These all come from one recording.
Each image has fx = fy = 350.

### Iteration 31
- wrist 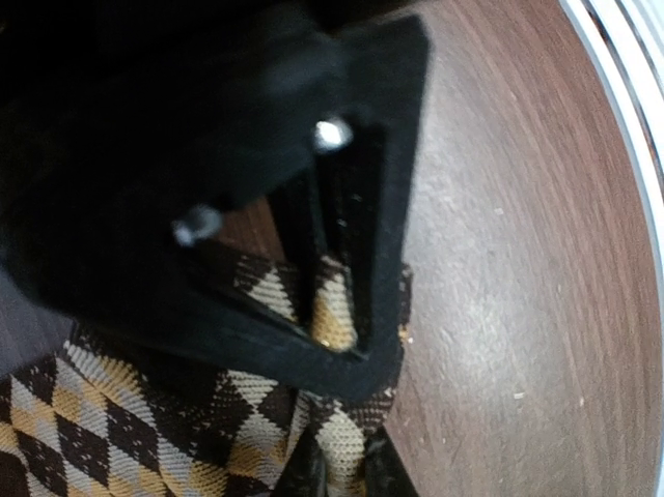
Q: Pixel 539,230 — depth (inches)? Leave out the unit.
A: 4.1
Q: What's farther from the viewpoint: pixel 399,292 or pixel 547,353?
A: pixel 547,353

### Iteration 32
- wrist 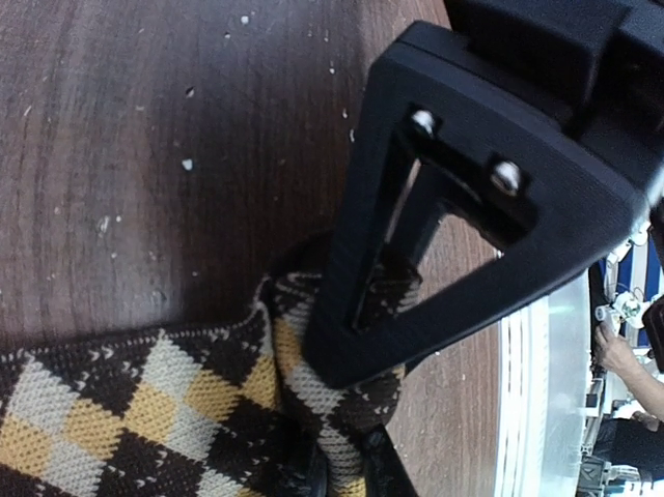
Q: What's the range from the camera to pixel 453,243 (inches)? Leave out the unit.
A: 7.0
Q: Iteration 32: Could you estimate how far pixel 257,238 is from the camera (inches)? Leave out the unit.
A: 3.9
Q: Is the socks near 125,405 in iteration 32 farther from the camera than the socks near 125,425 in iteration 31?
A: no

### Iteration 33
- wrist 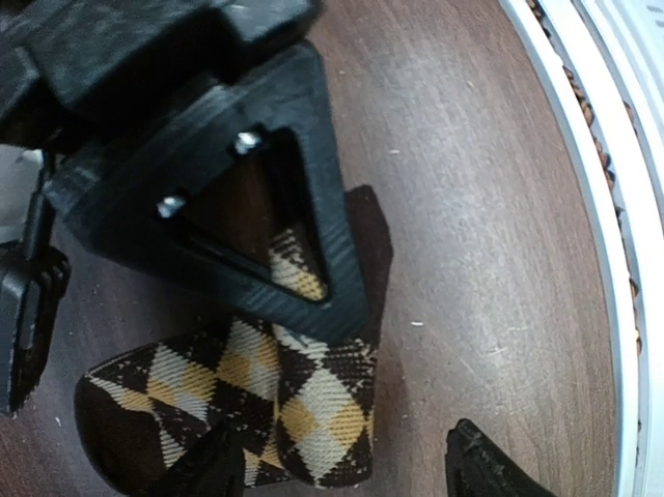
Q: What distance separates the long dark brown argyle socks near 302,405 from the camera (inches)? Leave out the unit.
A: 4.0
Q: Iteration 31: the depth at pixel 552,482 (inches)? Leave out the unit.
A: 4.3
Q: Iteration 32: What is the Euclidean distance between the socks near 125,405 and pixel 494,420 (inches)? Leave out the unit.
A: 8.7

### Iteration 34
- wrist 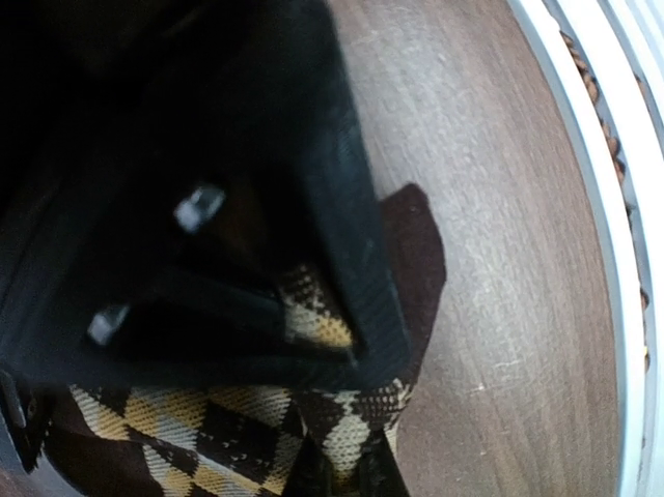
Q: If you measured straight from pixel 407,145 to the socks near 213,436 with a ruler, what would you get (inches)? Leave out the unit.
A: 4.3
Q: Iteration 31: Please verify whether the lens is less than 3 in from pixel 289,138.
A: yes
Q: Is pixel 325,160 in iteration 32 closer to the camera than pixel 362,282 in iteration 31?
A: no
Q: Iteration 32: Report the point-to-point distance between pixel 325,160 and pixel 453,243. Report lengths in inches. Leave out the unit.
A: 3.6
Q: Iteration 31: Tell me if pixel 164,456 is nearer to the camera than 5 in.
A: yes
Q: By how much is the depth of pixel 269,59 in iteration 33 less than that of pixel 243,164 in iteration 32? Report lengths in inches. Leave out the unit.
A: 1.4
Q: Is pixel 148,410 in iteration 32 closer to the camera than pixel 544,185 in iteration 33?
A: yes
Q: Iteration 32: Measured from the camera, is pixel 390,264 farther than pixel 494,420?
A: no
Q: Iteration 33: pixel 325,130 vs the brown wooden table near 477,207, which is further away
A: brown wooden table near 477,207
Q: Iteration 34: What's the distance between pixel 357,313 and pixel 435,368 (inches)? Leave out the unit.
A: 2.2
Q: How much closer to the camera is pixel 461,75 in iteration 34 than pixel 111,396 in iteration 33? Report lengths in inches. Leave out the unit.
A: 1.0
